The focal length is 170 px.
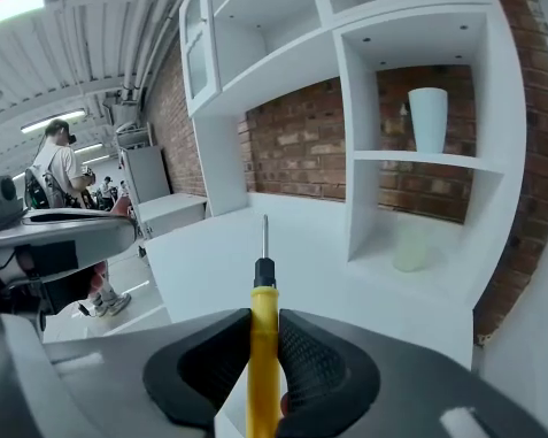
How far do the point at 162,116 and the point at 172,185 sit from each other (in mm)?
1036

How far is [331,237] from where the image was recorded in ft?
1.757

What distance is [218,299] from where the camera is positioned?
1.088 feet

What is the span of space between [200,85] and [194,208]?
990 millimetres

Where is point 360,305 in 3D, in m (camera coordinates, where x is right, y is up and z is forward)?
(0.160, -0.156, 0.279)

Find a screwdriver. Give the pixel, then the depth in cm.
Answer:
(262,366), 8.6 cm

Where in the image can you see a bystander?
(61, 169)

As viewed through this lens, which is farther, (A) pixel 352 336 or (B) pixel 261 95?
(B) pixel 261 95

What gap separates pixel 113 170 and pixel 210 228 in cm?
567.7

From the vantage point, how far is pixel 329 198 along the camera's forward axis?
72.1 centimetres

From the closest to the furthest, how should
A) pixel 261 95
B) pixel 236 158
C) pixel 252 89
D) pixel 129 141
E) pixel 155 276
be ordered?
pixel 155 276 → pixel 252 89 → pixel 261 95 → pixel 236 158 → pixel 129 141

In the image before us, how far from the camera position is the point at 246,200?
3.310ft

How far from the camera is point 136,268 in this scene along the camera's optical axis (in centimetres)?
183.3

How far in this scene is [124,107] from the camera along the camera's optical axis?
7.990 feet

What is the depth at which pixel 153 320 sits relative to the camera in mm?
351

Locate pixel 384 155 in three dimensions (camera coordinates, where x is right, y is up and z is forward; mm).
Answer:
(192, 112, 270)

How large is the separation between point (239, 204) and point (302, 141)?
483 millimetres

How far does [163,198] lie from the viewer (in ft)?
6.737

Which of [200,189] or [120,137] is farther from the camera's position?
[120,137]
